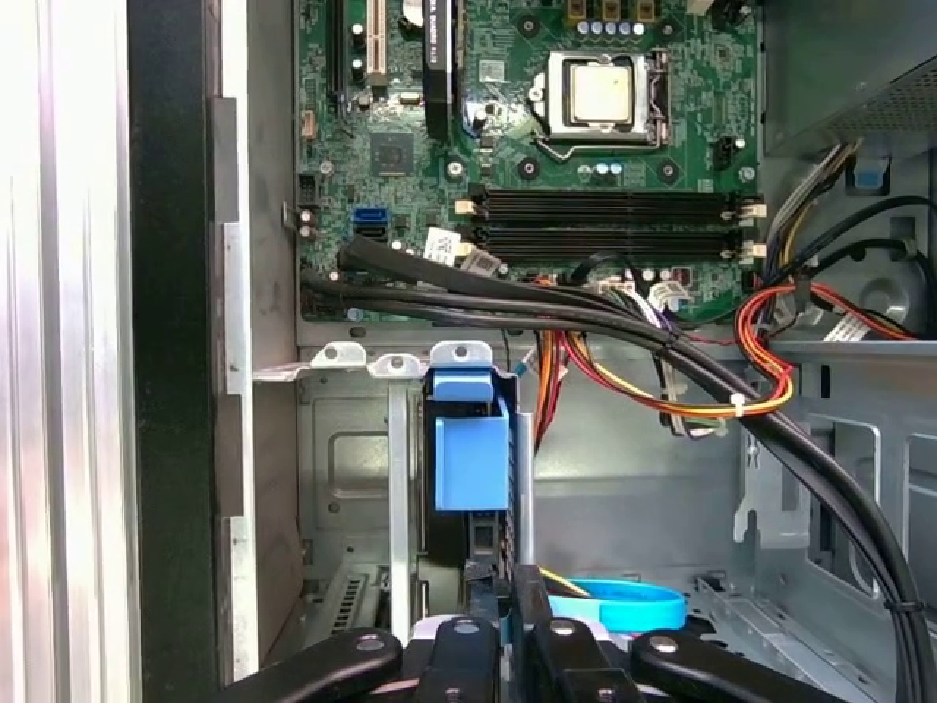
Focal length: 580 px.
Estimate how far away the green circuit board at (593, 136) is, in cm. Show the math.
True size ≈ 24.5 cm
Edges: (297, 136), (756, 136)
Size in the image = 756 − 297 = 459 px
Depth = focal length × true size ÷ size in the image = 580 × 24.5 ÷ 459 = 31.0 cm
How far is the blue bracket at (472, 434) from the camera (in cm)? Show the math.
True size ≈ 4.0 cm
Edges: (471, 368), (474, 510)
Size in the image = √((474 − 471)² + (510 − 368)²) = 142 px
Depth = focal length × true size ÷ size in the image = 580 × 4.0 ÷ 142 = 16.3 cm
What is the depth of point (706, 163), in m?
0.311
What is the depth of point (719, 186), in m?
0.311
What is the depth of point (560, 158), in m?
0.303
